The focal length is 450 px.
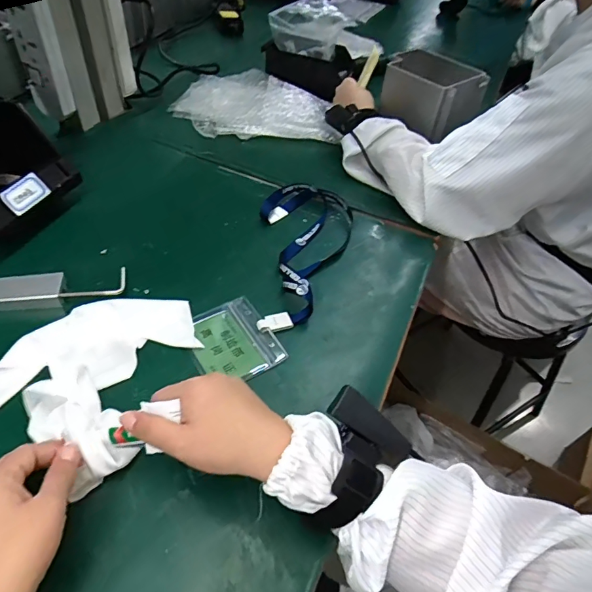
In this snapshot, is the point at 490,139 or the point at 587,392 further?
the point at 587,392

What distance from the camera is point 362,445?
35.1 cm

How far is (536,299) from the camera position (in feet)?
2.517

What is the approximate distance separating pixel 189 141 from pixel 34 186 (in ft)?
0.880

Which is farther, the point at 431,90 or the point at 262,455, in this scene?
the point at 431,90

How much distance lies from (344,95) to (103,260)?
498 millimetres

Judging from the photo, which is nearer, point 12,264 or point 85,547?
point 85,547

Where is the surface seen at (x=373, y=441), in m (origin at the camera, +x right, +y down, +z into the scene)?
(0.062, 0.116, 0.354)

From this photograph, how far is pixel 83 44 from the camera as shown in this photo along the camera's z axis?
644mm

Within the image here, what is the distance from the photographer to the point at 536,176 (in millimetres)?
578

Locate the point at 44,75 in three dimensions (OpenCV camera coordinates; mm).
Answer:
(-353, -309, 626)

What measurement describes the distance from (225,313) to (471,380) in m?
0.996

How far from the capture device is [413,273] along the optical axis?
0.562 m

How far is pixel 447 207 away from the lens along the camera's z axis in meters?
0.601

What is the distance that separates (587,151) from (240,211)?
0.442 meters

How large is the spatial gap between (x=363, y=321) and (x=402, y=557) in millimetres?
238

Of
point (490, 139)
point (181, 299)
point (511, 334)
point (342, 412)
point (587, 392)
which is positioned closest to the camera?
point (342, 412)

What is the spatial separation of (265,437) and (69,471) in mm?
145

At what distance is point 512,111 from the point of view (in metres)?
0.547

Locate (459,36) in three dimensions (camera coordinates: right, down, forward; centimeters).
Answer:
(47.6, -75.6, 129.7)

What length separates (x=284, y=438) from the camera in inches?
12.76

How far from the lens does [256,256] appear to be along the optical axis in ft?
1.804

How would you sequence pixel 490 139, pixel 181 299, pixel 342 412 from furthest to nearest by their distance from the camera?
pixel 490 139
pixel 181 299
pixel 342 412
